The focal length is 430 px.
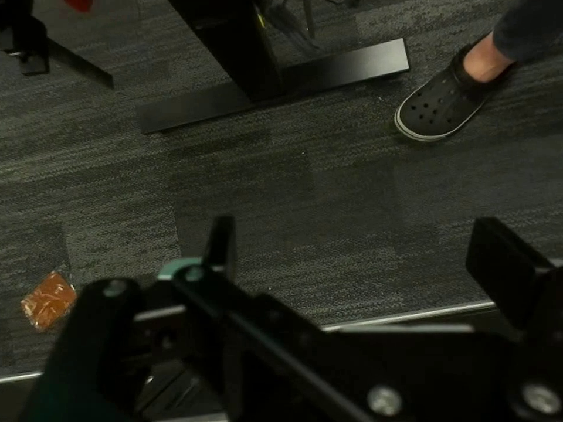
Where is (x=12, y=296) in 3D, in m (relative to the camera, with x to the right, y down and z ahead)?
(-0.745, 0.238, 1.181)

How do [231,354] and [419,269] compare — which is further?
[419,269]

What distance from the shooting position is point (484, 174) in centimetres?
99.5

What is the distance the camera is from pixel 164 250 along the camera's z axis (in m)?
1.12

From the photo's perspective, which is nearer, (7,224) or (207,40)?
(207,40)

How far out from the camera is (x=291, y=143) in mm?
1062

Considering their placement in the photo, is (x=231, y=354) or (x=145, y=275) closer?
(x=231, y=354)

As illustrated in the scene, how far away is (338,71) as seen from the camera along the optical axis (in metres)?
0.98

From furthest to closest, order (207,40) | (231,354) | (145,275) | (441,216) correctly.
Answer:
1. (145,275)
2. (441,216)
3. (207,40)
4. (231,354)

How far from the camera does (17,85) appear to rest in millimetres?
1175

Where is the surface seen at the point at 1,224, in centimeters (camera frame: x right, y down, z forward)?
(-77.7, 3.7, 118.6)

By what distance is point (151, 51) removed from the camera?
111.3 centimetres

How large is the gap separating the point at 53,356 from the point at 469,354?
0.08 meters

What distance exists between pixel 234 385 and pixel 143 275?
1.10 meters

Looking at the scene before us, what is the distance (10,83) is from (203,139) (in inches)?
22.80

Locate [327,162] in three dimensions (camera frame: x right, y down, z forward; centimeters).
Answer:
(11.2, -11.9, 105.0)

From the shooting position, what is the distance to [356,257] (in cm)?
104.6

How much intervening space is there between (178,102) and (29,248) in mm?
585

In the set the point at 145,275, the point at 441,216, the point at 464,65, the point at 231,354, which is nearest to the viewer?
the point at 231,354

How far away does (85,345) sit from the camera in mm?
85

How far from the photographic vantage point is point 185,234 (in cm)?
111.0

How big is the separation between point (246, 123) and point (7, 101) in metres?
0.68

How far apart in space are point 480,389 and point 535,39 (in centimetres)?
86.5
